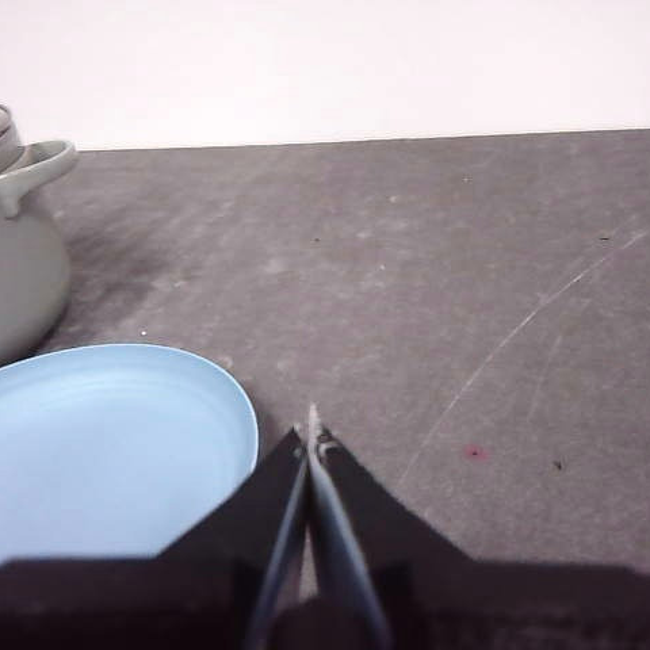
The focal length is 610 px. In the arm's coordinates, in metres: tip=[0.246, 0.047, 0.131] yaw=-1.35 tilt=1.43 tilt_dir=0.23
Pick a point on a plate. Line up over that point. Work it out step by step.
Plate: at (44, 474)
Where the gripper would land: below the image
Offset right in the image ≈ -0.138 m
Offset up in the image ≈ 0.121 m
Image right, in the arm's axes = (cos(yaw), sin(yaw)) = (cos(-1.35), sin(-1.35)) = (0.219, -0.976)
Image up, in the arm's axes = (-sin(yaw), cos(yaw)) = (0.976, 0.219)
Move = offset right × image right + offset up × image up = -0.138 × (0.219, -0.976) + 0.121 × (0.976, 0.219) = (0.088, 0.161) m
Target = tip + move = (0.246, 0.047) + (0.088, 0.161) = (0.334, 0.208) m
Length of the move = √(0.088² + 0.161²) = 0.183 m
Lined up to begin with (within 0.02 m)? 0.183 ≥ 0.02, so no
